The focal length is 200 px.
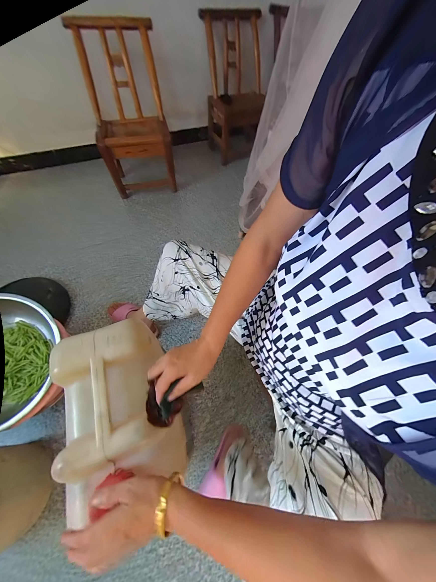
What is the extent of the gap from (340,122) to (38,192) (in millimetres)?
1864

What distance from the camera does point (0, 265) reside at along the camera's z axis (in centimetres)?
96.7

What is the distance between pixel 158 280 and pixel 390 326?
55.5 cm

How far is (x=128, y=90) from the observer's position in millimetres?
1057

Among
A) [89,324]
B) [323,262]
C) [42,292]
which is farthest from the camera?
[42,292]

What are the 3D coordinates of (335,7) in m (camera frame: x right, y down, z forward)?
(0.242, -0.584, 0.416)

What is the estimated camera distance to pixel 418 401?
0.15m

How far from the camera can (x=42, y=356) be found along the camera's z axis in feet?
2.12

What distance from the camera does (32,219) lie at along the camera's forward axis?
1.17 m

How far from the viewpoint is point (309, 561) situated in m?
0.17

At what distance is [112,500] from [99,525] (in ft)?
0.07

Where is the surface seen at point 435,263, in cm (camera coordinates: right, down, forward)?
(13.1, -1.7, 12.1)

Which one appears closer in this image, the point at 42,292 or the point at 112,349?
the point at 112,349

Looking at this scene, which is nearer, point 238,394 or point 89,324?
point 238,394

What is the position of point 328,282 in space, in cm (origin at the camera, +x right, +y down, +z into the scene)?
(10.3, -0.8, 18.7)

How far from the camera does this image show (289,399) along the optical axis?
35.2cm

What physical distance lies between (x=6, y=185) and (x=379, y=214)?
6.369ft

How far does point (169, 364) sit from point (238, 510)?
0.19 metres

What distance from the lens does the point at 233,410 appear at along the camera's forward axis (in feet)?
2.33

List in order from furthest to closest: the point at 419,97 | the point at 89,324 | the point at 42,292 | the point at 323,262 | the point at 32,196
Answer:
the point at 32,196, the point at 42,292, the point at 89,324, the point at 323,262, the point at 419,97

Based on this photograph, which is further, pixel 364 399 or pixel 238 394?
pixel 238 394

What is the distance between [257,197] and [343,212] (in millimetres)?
838

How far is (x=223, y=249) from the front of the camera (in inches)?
43.60
